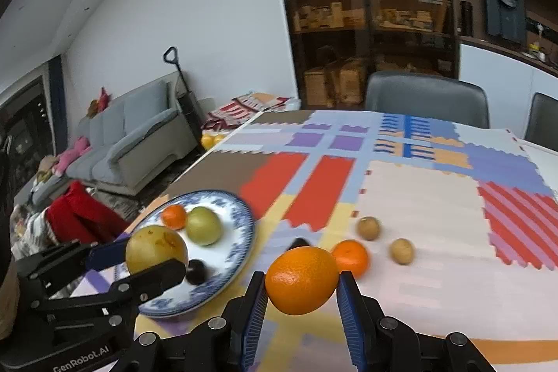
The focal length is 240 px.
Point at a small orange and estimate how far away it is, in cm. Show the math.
Position in the image: (301, 279)
Edge pixels: (290, 249), (314, 310)
Size in pixels = sqrt((314 - 290)^2 + (310 - 249)^2) = 66 px
Real size: about 2.9 cm
Distance = focal length * real size / size in pixels = 240 * 2.9 / 66 = 10.5 cm
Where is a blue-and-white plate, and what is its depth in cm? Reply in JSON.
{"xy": [223, 258], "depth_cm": 26.1}
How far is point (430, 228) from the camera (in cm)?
26.6
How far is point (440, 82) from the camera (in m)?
0.512
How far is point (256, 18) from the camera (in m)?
1.178
